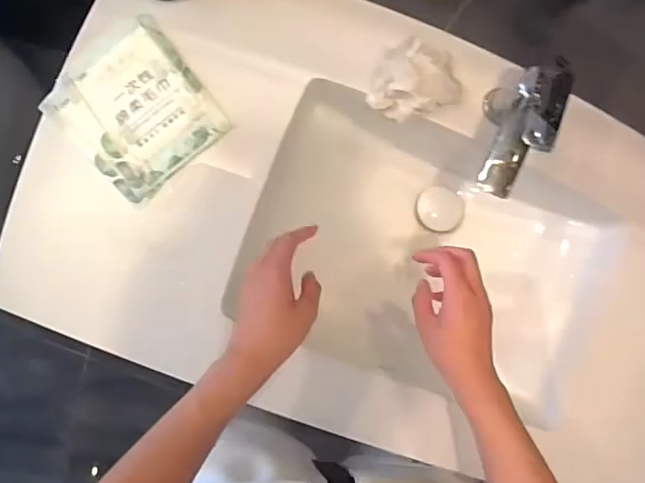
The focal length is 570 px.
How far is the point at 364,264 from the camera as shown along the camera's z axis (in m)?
0.813

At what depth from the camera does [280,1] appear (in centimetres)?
67.6

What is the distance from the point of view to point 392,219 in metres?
0.825

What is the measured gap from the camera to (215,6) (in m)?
0.679

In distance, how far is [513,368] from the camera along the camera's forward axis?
29.18 inches

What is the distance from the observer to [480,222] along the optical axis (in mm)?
816

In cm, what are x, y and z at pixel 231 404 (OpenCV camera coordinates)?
(-8.0, 14.0, 47.3)

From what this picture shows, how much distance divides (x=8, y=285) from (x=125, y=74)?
0.305 meters

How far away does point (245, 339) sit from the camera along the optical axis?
0.502 m

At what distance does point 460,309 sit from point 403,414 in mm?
203

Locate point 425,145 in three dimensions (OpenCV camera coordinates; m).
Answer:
(0.151, -0.147, 0.836)

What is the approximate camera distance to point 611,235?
29.38 inches

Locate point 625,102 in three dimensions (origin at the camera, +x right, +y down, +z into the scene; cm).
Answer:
(40.0, -20.6, 67.7)

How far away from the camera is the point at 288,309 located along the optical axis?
53.1 centimetres

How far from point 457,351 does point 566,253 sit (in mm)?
328
